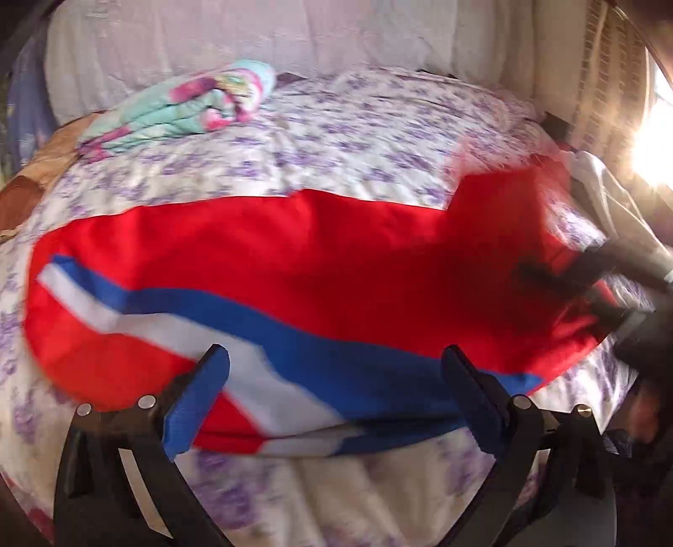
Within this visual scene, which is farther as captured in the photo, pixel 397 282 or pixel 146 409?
pixel 397 282

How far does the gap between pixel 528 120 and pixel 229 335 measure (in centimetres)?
104.0

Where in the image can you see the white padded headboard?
(252, 38)

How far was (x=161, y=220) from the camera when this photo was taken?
0.153 metres

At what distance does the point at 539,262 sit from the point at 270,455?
0.151m

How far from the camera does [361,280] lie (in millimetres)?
155

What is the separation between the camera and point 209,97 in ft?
1.082

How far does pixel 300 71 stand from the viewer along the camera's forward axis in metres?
0.624

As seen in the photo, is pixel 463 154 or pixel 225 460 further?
pixel 463 154

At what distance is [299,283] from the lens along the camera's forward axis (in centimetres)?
14.8

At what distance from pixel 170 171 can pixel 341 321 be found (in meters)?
0.294

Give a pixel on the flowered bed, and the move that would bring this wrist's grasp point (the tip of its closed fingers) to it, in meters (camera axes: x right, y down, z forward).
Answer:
[358,139], offset (0.037, -0.253, 0.240)

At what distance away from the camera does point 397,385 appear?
11.3 centimetres

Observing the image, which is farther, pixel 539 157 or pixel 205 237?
pixel 539 157

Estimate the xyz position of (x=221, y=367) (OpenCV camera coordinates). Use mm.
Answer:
(-50, 40, 100)

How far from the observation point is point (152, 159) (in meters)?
0.289

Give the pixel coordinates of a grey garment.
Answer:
(609, 202)

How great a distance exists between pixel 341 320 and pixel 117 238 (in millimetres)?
162

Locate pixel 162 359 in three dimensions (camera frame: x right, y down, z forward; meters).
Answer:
(-0.083, 0.040, 0.100)

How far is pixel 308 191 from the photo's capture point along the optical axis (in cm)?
20.9
